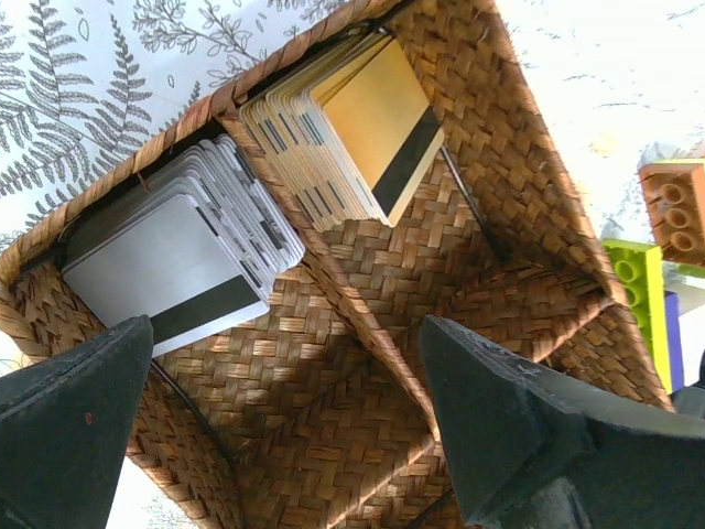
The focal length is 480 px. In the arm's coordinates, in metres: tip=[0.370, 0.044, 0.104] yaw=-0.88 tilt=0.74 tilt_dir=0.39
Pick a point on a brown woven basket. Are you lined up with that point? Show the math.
Brown woven basket: at (304, 449)
Going straight down, the gripper lands at: (266, 303)
Offset right in the image ~ 0.025 m
Offset up in the image ~ -0.081 m
Image right, in the arm's axes = (cos(yaw), sin(yaw)) = (cos(-0.88), sin(-0.88)) = (0.637, -0.771)
Image up, in the arm's axes = (-sin(yaw), cos(yaw)) = (0.771, 0.637)
Move = offset right * image right + offset up * image up = 0.025 * (0.637, -0.771) + (-0.081) * (0.771, 0.637) = (-0.047, -0.071) m
New position = tip + move = (0.370, 0.044) + (-0.047, -0.071) = (0.323, -0.027) m
Length of the move = sqrt((-0.047)**2 + (-0.071)**2) = 0.085 m
Lined up (within 0.02 m)? 0.085 >= 0.02, so no
